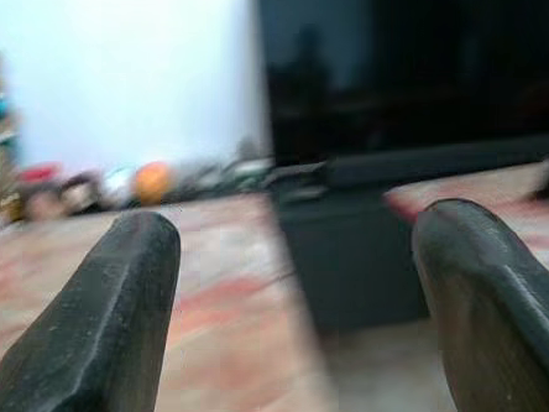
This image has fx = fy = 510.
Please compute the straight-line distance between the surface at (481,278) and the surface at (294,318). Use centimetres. 36.2 cm
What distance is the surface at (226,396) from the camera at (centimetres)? 33.2 cm
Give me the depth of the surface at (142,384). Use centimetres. 7.4 cm
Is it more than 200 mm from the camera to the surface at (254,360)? Yes
